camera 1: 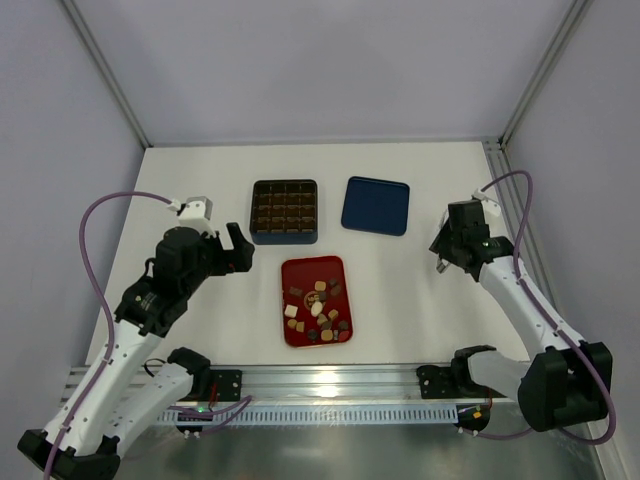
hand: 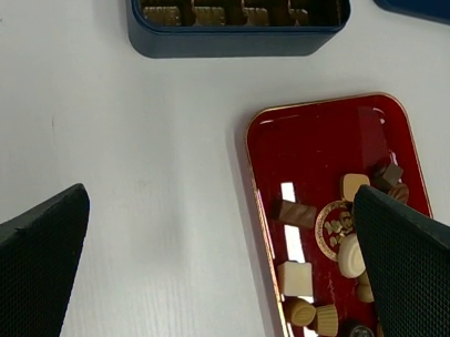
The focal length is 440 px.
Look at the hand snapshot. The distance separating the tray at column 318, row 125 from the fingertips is 11 inches.
